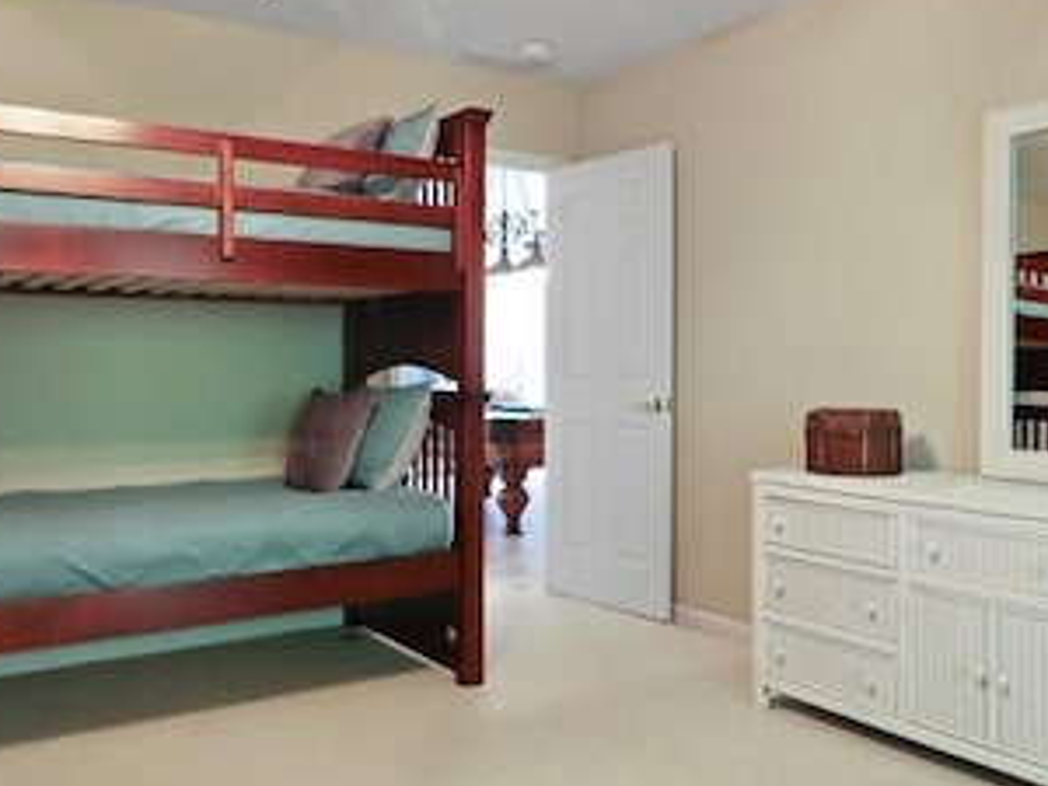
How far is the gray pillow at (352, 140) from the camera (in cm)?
366.9
